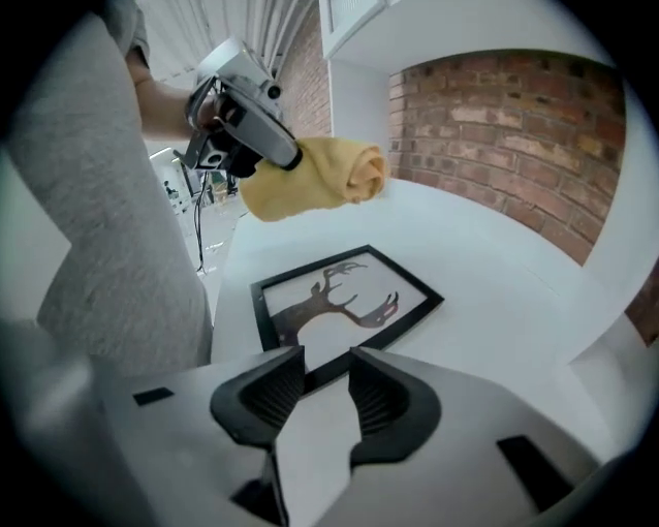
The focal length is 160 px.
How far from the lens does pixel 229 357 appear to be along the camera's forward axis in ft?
0.437

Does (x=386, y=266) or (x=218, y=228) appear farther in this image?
(x=218, y=228)

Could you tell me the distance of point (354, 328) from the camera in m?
0.153

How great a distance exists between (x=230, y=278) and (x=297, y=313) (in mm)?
145

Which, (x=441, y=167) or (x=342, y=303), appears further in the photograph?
(x=441, y=167)

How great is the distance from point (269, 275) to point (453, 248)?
363 millimetres

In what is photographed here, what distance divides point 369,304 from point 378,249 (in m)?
0.136

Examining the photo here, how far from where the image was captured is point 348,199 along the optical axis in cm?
12.9

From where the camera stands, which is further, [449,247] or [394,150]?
[394,150]

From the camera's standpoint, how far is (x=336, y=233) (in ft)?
1.123

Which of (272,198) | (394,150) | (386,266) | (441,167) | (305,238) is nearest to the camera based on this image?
(272,198)

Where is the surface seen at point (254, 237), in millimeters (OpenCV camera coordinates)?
(-177, -63, 348)

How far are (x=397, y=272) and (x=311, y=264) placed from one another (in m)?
0.127

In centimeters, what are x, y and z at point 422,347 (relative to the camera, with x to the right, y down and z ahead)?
(9.7, 8.7, 13.5)

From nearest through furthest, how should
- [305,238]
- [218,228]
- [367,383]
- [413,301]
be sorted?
[367,383]
[413,301]
[305,238]
[218,228]

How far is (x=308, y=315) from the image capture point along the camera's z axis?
168mm

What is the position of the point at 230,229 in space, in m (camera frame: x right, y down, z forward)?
(-1.691, -0.586, 2.401)

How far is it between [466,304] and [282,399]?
238mm

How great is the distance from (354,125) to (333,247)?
485mm

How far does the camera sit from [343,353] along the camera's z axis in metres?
0.131

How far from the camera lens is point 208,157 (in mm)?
135

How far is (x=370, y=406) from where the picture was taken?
2.69 inches

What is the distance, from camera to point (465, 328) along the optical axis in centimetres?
14.4
